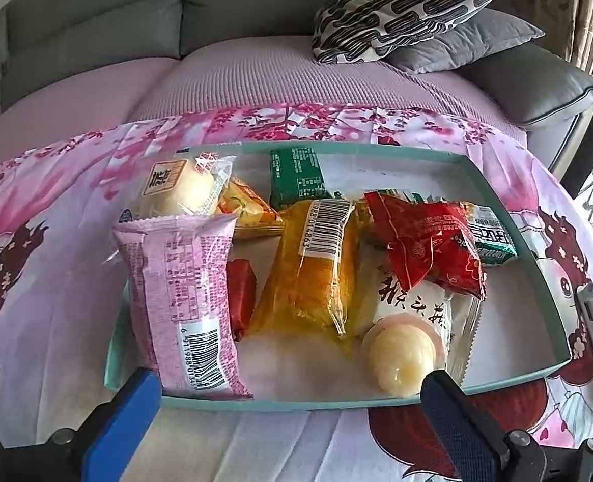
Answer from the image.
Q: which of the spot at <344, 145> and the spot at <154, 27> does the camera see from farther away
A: spot at <154, 27>
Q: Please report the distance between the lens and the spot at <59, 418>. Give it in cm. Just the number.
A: 13.4
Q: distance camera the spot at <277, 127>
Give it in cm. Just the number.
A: 35.2
